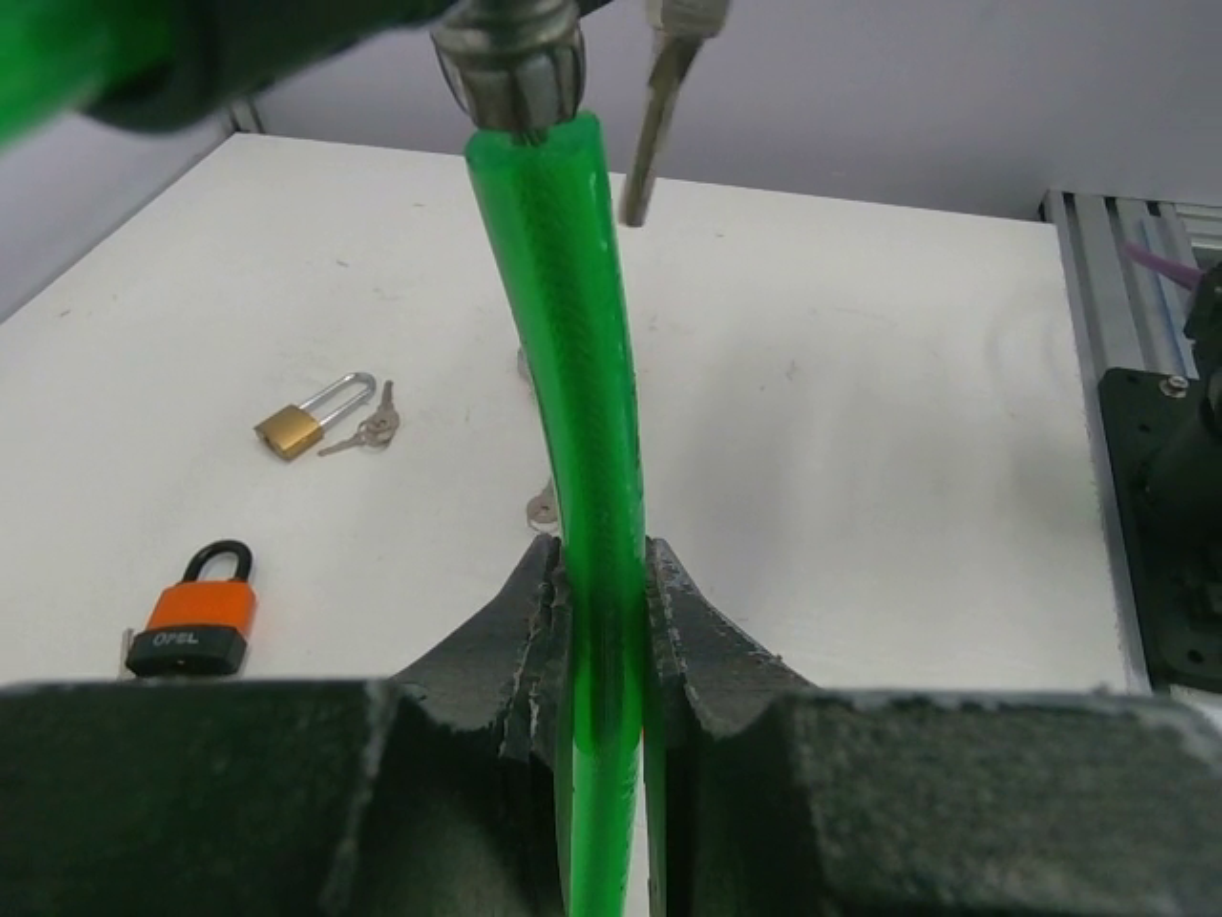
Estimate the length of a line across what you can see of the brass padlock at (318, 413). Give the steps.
True size ≈ 7.5 cm
Edges: (269, 446), (372, 377)
Size in pixels = √((372 − 269)² + (446 − 377)²) = 124 px
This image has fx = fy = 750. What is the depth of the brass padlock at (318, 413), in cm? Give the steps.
Depth = focal length × true size ÷ size in pixels = 750 × 7.5 ÷ 124 = 45.4 cm
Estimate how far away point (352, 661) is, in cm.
34.4
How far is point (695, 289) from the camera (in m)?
0.508
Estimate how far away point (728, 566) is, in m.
0.369
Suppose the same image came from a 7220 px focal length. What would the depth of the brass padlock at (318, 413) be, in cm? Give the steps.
Depth = focal length × true size ÷ size in pixels = 7220 × 7.5 ÷ 124 = 436.7 cm
